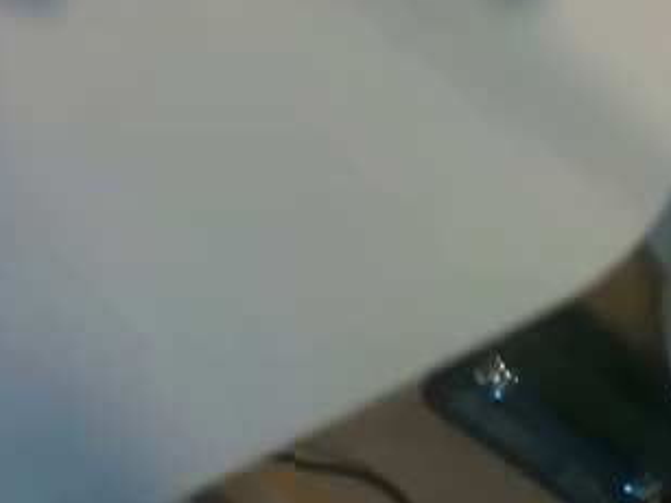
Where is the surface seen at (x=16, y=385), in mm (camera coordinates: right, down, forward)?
(-62, 26, 266)

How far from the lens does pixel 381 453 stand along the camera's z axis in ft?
4.793

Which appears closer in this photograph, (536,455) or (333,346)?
(333,346)

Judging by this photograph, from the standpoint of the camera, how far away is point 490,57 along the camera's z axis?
0.727ft

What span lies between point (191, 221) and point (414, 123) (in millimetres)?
45

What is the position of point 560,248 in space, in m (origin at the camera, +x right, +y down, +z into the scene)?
(0.041, -0.001, 0.241)

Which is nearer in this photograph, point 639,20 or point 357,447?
point 639,20

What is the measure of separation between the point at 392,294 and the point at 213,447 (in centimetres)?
5.3

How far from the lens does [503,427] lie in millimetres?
1271

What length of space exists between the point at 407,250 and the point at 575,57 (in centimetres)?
4.8

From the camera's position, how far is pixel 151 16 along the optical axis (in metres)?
0.222

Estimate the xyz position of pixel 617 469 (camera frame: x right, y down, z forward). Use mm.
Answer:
(277, 214, 1287)

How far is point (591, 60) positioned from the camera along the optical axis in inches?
8.68

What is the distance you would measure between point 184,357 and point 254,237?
32 millimetres

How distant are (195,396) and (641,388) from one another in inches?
40.18

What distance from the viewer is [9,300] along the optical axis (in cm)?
25.5

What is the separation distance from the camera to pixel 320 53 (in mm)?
223

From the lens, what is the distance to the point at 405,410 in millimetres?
1424

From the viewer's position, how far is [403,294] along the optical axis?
0.249 m

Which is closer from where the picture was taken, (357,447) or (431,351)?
(431,351)

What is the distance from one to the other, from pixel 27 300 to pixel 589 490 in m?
1.118
